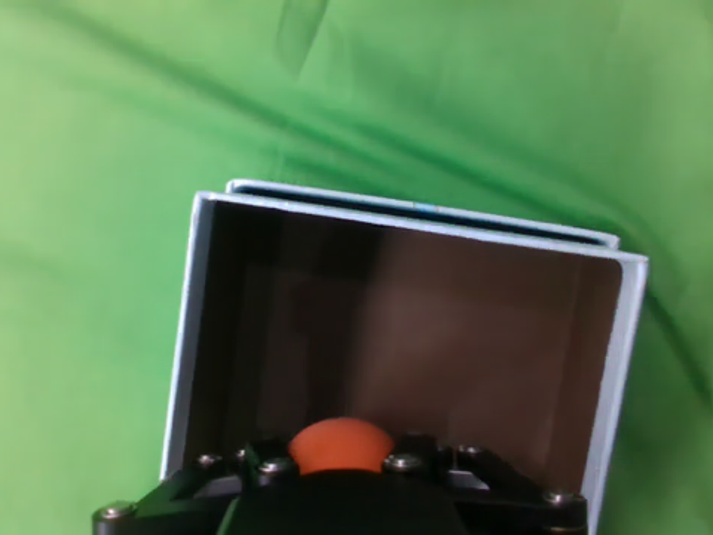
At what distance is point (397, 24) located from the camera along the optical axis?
0.282 m

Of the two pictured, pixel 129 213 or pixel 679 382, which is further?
pixel 129 213

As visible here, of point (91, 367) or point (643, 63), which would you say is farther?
point (91, 367)

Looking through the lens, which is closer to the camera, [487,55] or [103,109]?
[487,55]

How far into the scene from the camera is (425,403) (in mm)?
291

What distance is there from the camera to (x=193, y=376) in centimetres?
24.7

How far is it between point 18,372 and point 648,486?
28.6 cm

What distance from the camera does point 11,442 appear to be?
32.1 cm

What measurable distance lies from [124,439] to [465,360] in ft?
0.532

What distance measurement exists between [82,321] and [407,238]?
0.510 ft

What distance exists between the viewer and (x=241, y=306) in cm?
29.6

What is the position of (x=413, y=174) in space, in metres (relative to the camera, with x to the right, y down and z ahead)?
(0.024, -0.040, 0.285)

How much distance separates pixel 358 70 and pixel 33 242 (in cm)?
16.9

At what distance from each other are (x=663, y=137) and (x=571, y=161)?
0.036 metres

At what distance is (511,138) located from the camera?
27.9cm

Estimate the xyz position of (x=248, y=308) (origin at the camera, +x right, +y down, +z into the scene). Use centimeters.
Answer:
(-4.8, 1.8, 29.6)

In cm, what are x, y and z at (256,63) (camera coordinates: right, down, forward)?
(-4.4, -8.9, 29.1)

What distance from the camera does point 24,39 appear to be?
0.302m

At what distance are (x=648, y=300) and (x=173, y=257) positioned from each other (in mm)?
205

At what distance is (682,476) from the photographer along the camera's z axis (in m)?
0.281

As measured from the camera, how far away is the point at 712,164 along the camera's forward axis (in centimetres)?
26.9
